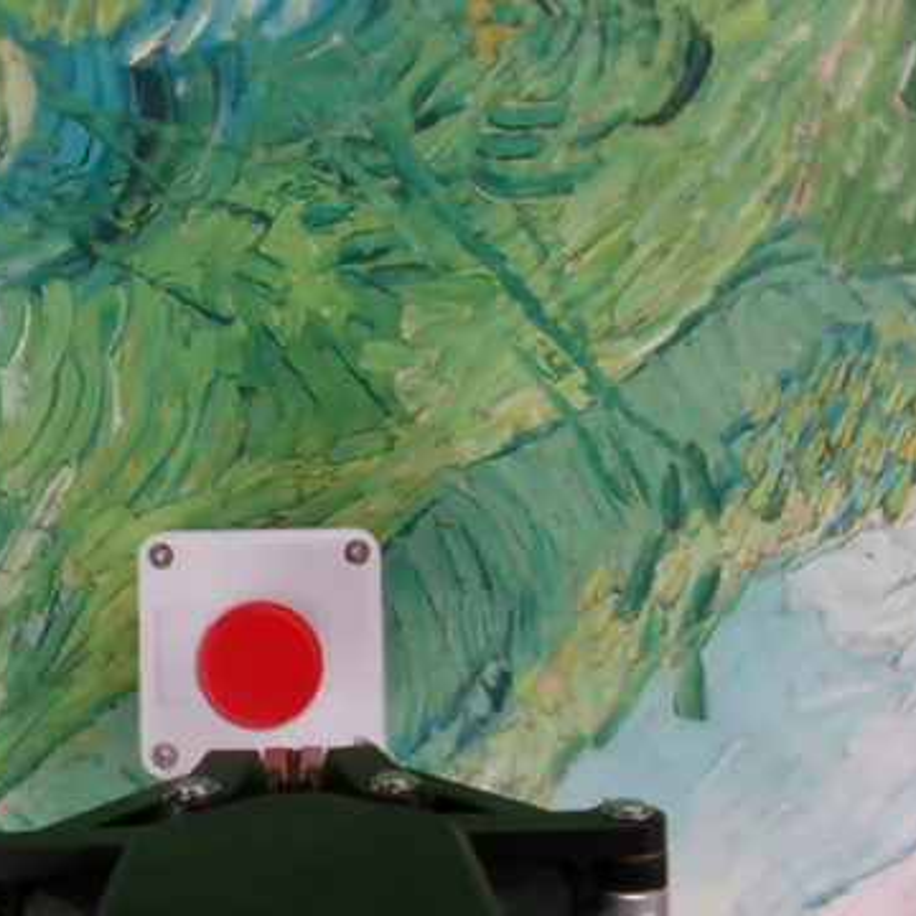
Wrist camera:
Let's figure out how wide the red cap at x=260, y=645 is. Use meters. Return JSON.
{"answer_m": 0.034}
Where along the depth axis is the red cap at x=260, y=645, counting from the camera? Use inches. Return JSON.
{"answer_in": 12.3}
